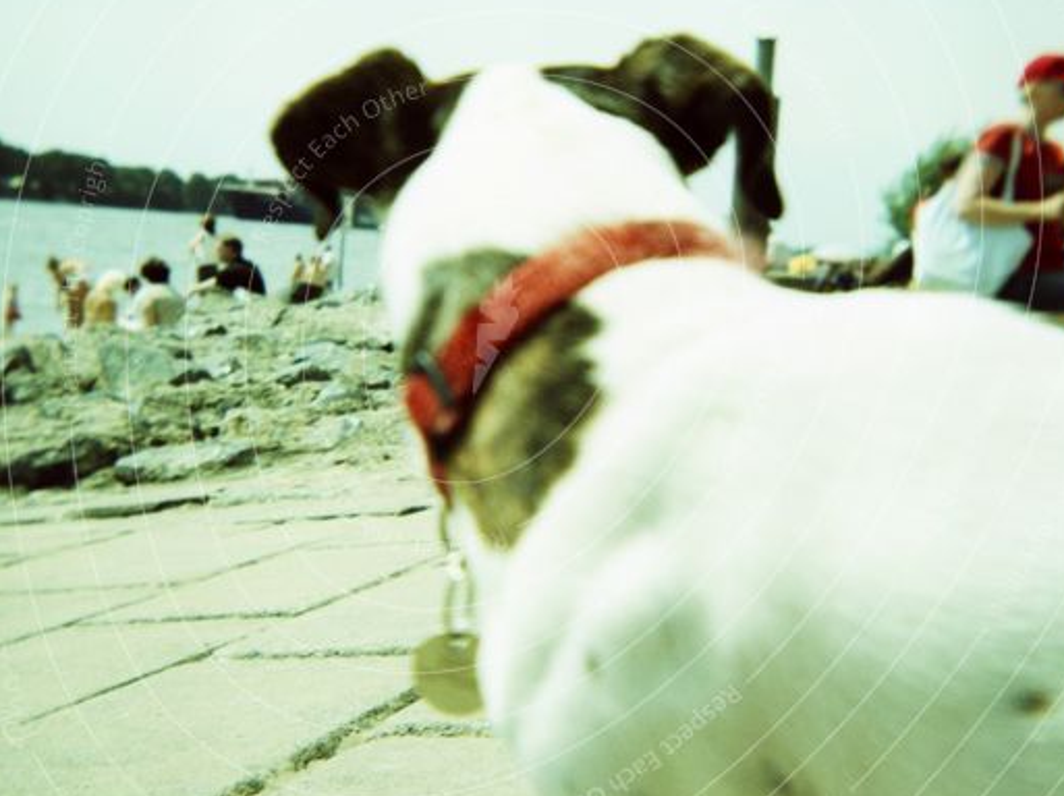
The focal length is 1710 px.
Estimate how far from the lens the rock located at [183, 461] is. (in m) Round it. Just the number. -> 3.6
